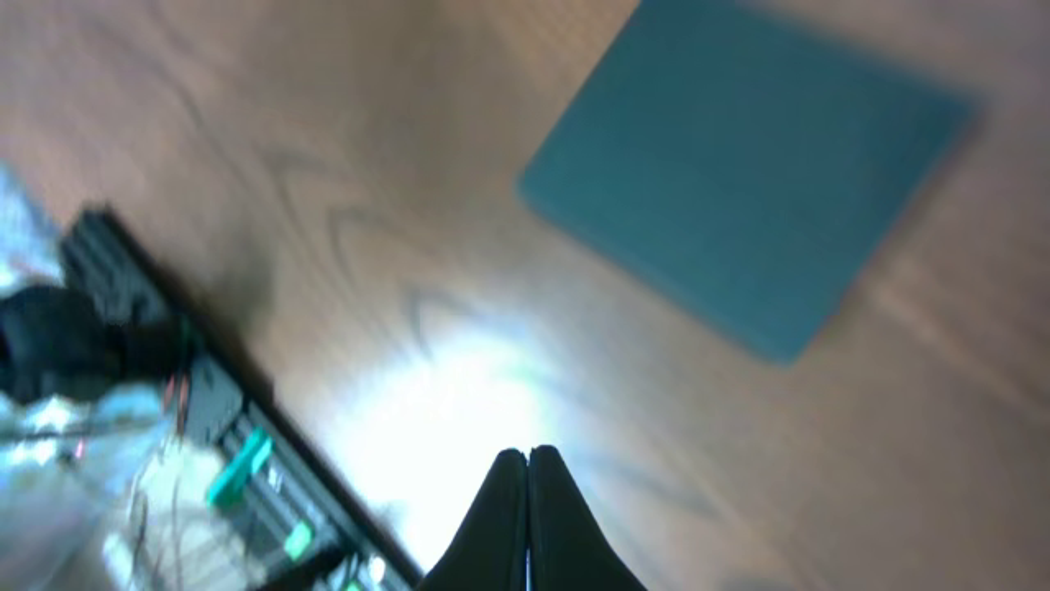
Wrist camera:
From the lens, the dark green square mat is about 32 cm away.
